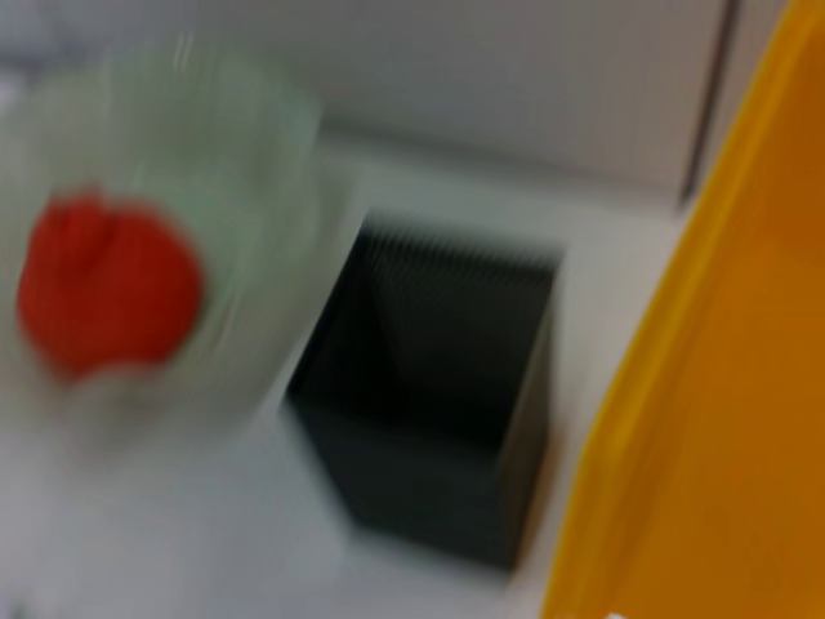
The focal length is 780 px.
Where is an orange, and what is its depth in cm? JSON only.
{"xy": [111, 286], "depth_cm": 34.7}
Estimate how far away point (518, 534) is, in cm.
30.2
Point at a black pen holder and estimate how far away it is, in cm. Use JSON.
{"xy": [433, 413], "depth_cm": 34.4}
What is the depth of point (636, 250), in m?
0.384
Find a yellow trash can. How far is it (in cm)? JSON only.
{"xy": [708, 426], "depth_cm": 32.5}
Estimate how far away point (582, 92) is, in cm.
37.6
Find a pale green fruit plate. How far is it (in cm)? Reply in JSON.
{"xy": [244, 142], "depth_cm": 42.6}
